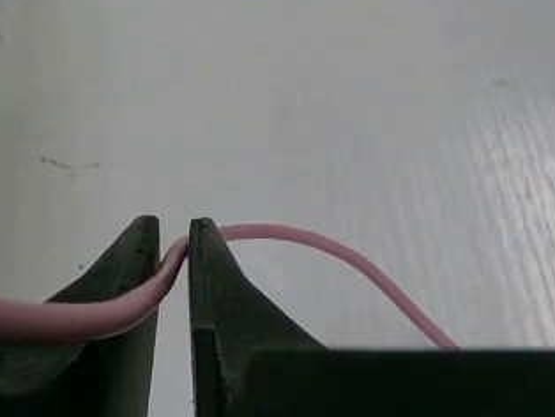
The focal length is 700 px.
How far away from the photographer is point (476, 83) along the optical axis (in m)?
0.270

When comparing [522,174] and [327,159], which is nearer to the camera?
[522,174]

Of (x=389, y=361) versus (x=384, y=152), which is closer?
(x=389, y=361)

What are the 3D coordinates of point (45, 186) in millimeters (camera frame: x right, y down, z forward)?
(-116, -11, 337)

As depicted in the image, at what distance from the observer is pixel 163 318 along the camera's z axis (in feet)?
0.929

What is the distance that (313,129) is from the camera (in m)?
0.290

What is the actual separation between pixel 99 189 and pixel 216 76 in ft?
0.251

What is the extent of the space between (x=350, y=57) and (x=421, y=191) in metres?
0.071

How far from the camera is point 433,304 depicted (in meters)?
0.245

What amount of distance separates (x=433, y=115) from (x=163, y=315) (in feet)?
0.436

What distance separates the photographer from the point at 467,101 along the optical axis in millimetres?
269

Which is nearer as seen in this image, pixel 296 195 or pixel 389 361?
pixel 389 361

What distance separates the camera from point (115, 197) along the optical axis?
31.6 cm

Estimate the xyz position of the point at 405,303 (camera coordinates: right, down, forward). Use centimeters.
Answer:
(4.3, 3.2, 24.8)

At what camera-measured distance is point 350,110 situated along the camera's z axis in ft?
0.942

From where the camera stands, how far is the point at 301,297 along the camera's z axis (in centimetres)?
26.5

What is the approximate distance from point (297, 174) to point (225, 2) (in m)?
0.108
